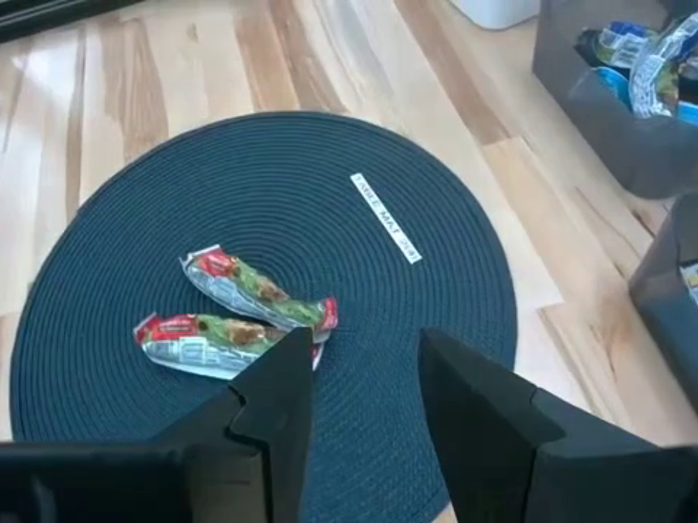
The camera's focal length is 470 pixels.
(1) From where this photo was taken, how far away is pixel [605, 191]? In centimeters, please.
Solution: About 37.1 cm.
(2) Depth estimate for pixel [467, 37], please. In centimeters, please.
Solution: About 47.6 cm.
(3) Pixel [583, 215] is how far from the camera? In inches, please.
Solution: About 14.3 in.
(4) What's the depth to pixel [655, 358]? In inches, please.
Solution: About 12.0 in.
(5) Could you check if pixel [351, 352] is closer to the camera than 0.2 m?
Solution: No.
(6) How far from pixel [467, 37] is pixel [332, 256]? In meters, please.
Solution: About 0.278 m.
